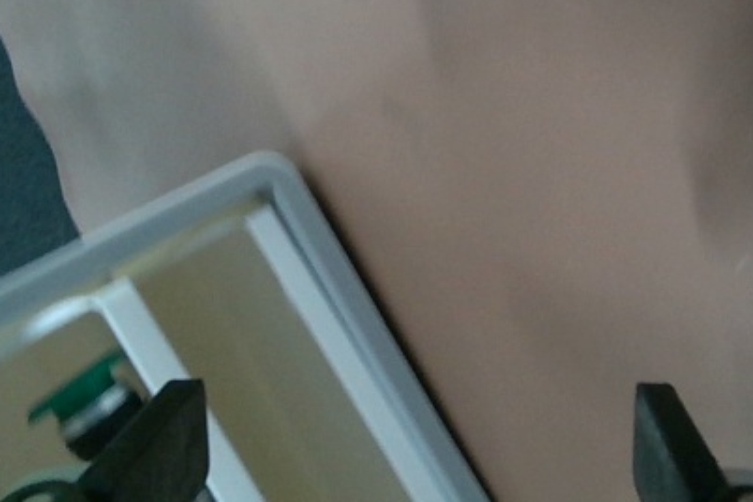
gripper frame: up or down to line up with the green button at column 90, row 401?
down

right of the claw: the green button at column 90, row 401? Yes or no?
No.

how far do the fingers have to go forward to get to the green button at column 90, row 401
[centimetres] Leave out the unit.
10.5

